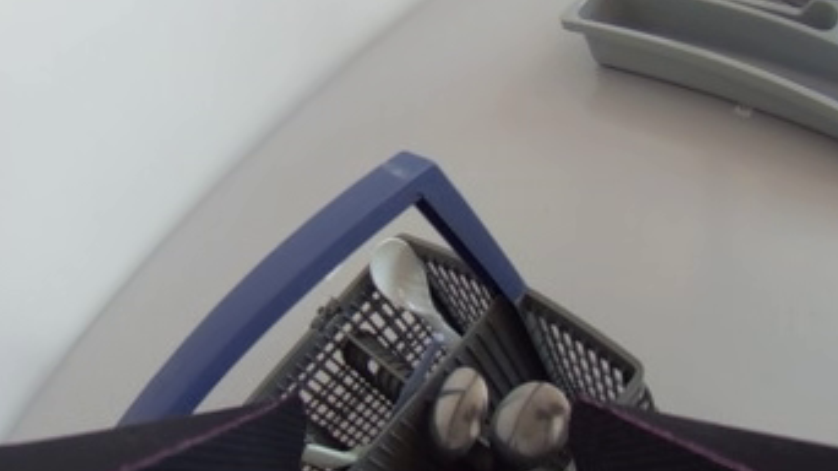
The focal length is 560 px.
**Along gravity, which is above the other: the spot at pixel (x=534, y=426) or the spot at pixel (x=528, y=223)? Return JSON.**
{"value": "spot at pixel (x=534, y=426)"}

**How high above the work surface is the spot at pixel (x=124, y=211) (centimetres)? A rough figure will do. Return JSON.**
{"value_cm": 6}

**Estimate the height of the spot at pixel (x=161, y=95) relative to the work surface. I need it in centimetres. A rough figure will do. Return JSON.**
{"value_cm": 13}

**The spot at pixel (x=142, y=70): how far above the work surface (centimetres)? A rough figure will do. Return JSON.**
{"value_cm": 17}

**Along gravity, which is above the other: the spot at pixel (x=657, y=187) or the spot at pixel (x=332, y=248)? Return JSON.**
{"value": "spot at pixel (x=332, y=248)"}

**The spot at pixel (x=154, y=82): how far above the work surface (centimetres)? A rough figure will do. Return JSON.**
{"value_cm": 15}

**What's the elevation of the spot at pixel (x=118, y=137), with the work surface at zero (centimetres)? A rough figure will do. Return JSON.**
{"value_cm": 13}

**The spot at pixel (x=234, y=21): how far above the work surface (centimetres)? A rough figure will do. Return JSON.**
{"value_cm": 14}

